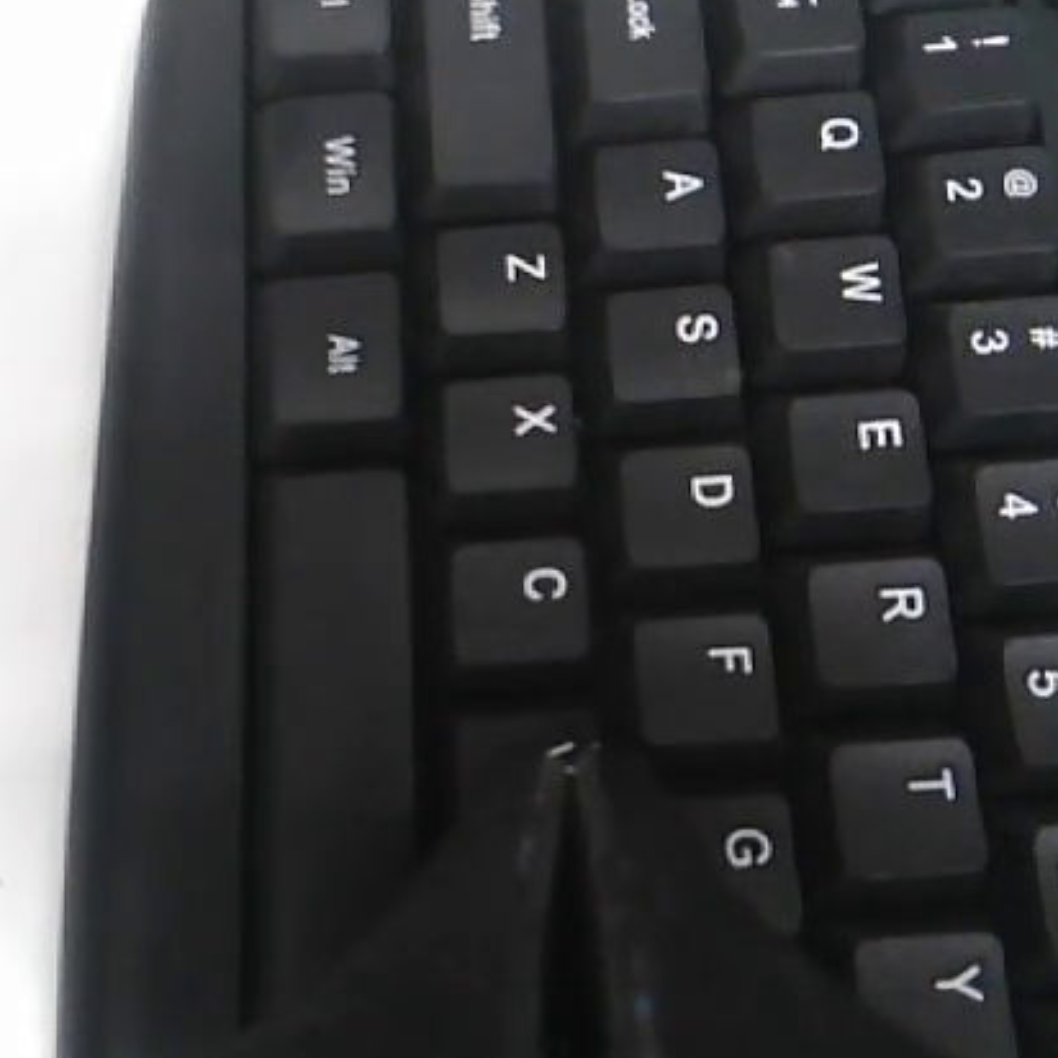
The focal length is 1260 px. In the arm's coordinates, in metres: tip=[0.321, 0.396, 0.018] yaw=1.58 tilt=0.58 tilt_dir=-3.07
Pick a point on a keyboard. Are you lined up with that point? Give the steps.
Keyboard: at (707, 491)
Going straight down, the gripper lands at: (566, 904)
Offset right in the image ~ 0.015 m
Offset up in the image ~ 0.044 m
Image right, in the arm's axes = (cos(yaw), sin(yaw)) = (cos(1.58), sin(1.58)) = (-0.009, 1.000)
Image up, in the arm's axes = (-sin(yaw), cos(yaw)) = (-1.000, -0.009)
Move = offset right * image right + offset up * image up = 0.015 * (-0.009, 1.000) + 0.044 * (-1.000, -0.009) = (-0.044, 0.015) m
New position = tip + move = (0.321, 0.396) + (-0.044, 0.015) = (0.277, 0.411) m
Distance to move = sqrt((-0.044)**2 + 0.015**2) = 0.046 m
Lined up (within 0.02 m)? 0.046 >= 0.02, so no
